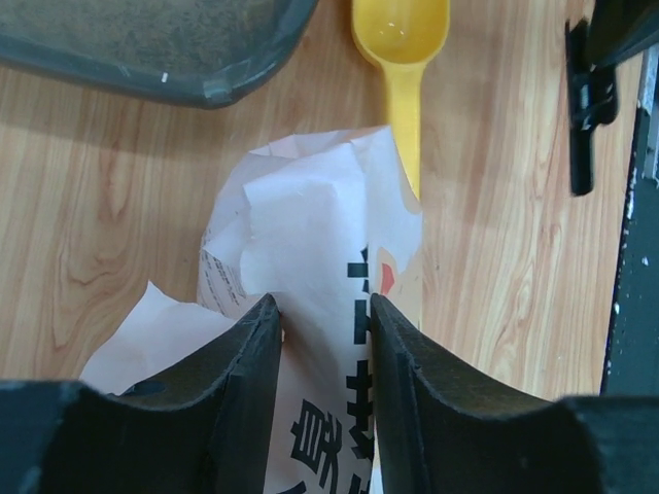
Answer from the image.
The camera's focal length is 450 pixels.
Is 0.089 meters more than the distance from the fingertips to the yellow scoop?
nope
